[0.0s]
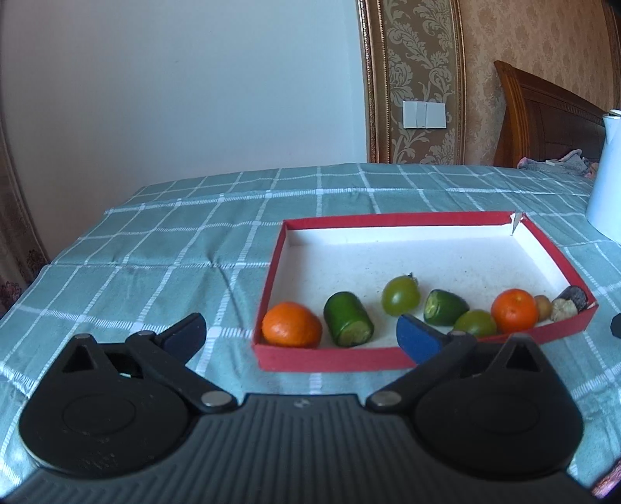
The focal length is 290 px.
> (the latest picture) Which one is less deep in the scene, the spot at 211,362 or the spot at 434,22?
spot at 211,362
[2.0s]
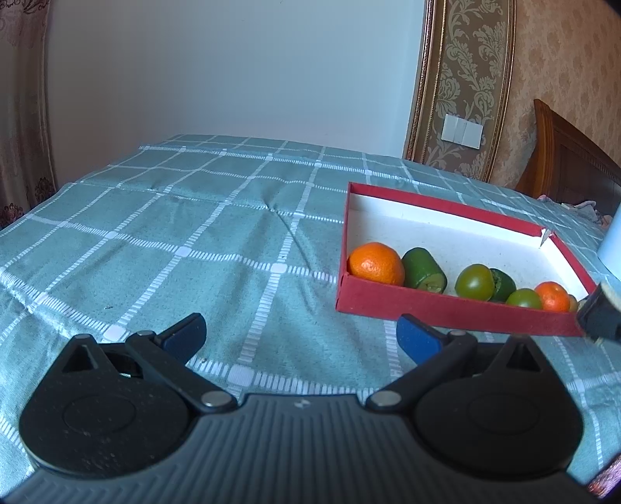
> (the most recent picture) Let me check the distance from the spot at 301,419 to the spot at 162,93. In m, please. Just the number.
0.927
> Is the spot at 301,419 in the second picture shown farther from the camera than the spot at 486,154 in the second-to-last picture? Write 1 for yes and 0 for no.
0
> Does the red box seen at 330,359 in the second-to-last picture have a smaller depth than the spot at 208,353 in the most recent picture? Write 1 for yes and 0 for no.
0
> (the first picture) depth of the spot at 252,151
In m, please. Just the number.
0.820
